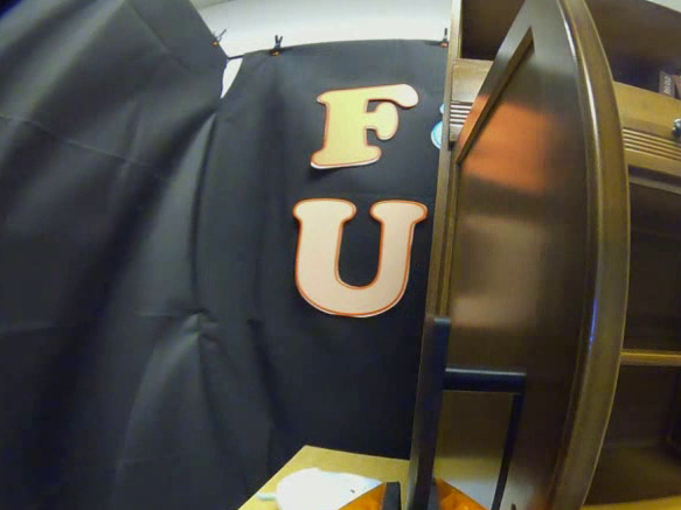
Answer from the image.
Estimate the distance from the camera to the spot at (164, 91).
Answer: about 77.5 cm
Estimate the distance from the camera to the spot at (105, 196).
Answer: about 64.8 cm
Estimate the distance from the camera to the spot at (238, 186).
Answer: about 95.6 cm
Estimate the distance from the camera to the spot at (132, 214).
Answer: about 72.3 cm
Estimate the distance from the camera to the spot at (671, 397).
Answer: about 49.1 cm
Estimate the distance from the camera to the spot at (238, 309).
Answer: about 93.4 cm
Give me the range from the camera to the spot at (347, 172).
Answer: about 89.5 cm
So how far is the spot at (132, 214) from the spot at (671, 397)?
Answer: about 123.0 cm
